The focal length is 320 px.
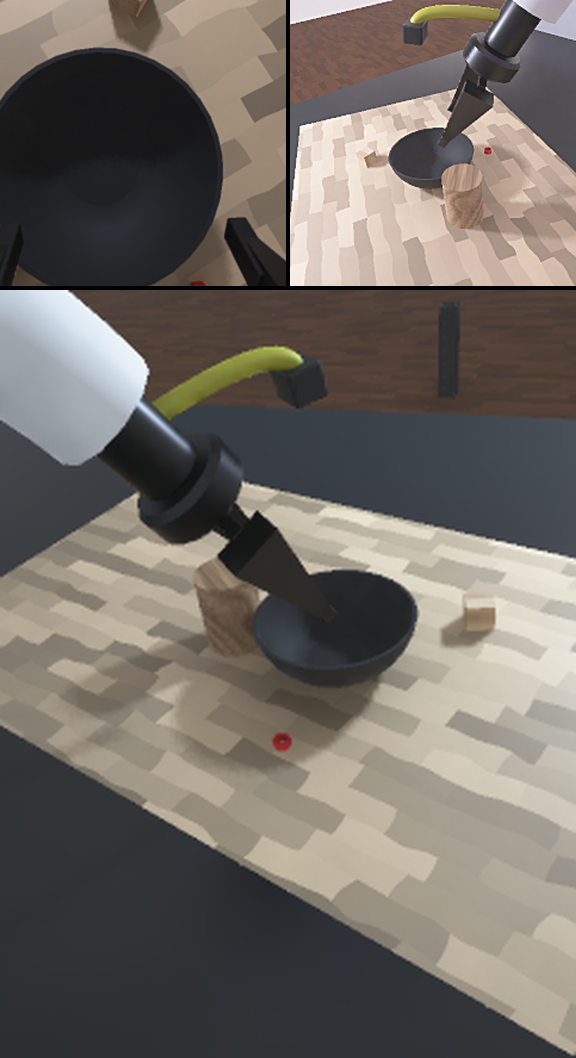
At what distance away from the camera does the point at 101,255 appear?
19.5 cm

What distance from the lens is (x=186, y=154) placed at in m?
0.208

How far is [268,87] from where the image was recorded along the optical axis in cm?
24.6

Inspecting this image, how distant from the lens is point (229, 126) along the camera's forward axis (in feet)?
0.784

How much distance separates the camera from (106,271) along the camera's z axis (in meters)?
0.185

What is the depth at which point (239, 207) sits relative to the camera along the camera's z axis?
23.5cm

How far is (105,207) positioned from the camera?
216mm
